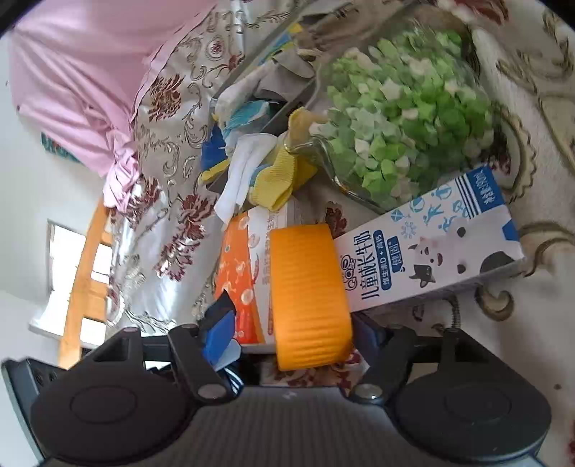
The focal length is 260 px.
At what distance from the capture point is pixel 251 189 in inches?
9.25

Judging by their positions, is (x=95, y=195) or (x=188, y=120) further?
(x=95, y=195)

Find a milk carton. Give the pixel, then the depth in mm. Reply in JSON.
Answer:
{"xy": [424, 251], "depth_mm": 123}

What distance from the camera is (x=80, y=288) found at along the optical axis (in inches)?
21.07

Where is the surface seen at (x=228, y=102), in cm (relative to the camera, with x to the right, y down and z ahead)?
(-6.9, -16.5, 26.1)

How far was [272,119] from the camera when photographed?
10.16 inches

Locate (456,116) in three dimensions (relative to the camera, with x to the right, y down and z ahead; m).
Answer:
(0.089, -0.071, 0.109)

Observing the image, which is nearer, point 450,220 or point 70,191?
point 450,220

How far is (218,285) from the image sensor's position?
226mm

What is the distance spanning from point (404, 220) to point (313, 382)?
0.411ft

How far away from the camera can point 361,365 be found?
158 mm

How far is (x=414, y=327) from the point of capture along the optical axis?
0.141 metres

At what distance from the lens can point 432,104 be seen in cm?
11.6

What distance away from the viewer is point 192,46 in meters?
0.483

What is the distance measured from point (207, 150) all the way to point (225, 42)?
0.286m

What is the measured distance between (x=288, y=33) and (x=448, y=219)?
1.431ft

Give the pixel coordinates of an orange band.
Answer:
[308, 298]

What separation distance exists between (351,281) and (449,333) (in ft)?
0.258

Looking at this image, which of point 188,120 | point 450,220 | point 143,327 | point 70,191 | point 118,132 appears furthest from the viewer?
point 70,191
